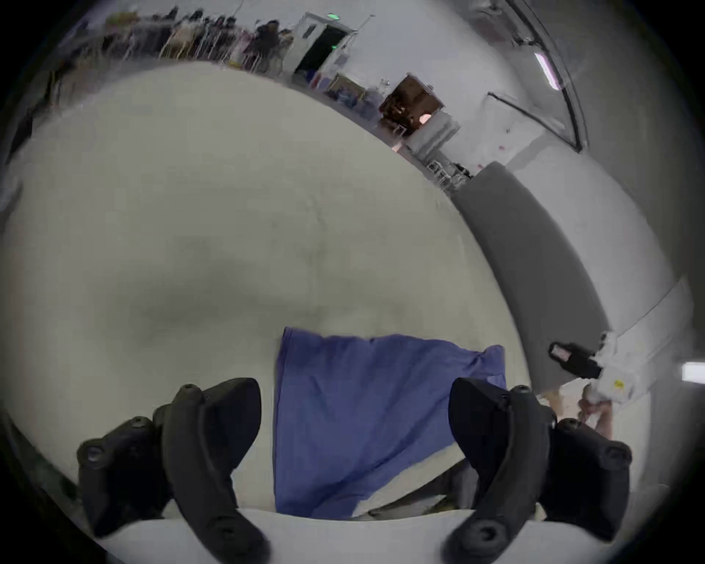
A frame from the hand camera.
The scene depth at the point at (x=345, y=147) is 0.58 m.
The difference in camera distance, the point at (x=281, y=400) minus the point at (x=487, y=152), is -5.84 m.
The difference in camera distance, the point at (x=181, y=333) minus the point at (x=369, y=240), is -0.24 m.
